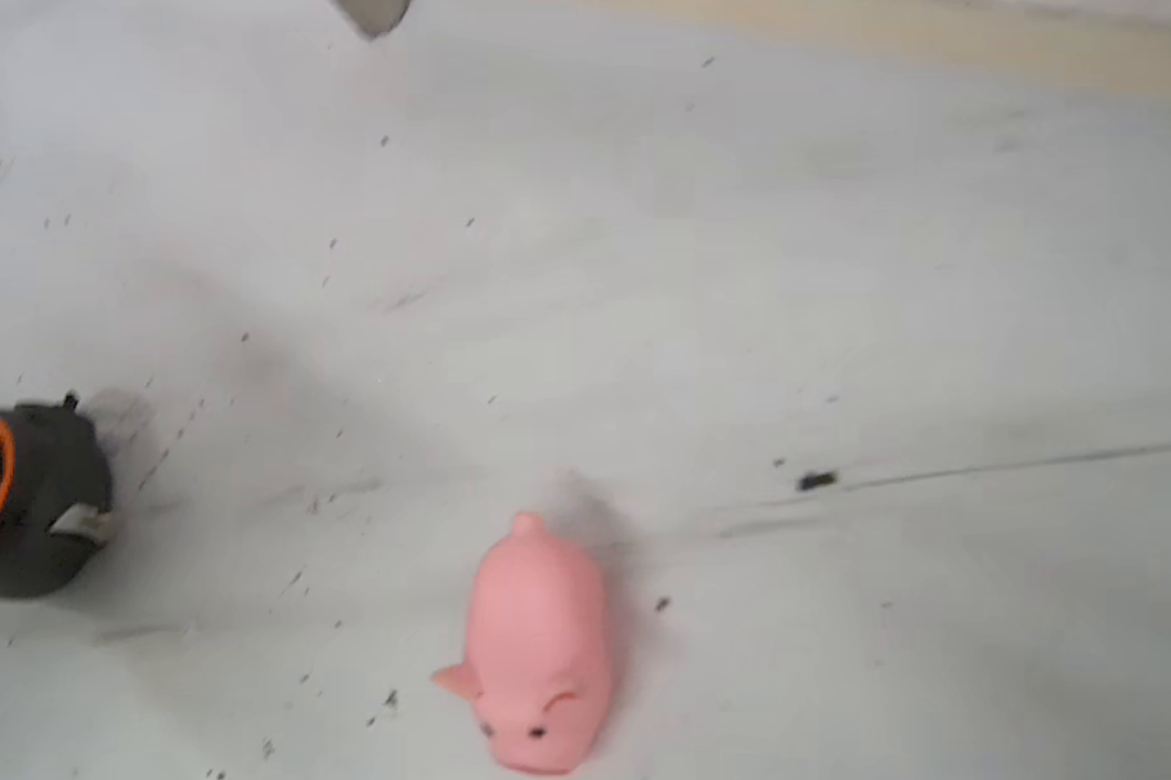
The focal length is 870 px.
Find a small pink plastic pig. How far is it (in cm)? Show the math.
Position in the image: (533, 673)
Edge pixels: (469, 620), (613, 679)
Size in the image = √((613 - 469)² + (679 - 620)²) = 156 px
Real size ≈ 3.1 cm
Distance = focal length · real size / size in the image = 870 · 3.1 / 156 = 17.3 cm
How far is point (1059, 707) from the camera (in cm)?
15.4
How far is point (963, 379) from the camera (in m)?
0.18
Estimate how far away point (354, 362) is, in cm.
25.8
